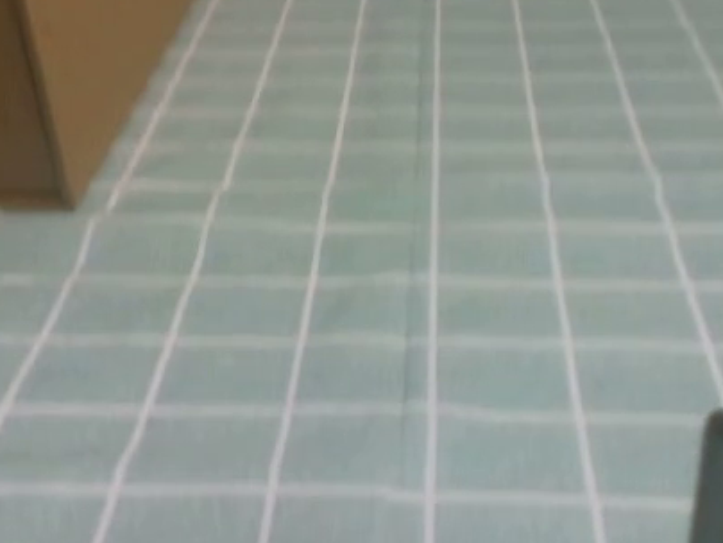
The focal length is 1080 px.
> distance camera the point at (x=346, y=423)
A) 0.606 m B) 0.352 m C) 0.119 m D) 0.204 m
B
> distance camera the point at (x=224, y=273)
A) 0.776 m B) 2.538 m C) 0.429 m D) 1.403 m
C
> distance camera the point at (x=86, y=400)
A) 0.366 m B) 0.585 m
A
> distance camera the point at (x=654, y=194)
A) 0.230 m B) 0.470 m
B
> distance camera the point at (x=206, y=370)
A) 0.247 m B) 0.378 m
B
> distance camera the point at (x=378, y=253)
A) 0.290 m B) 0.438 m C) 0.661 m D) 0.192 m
B
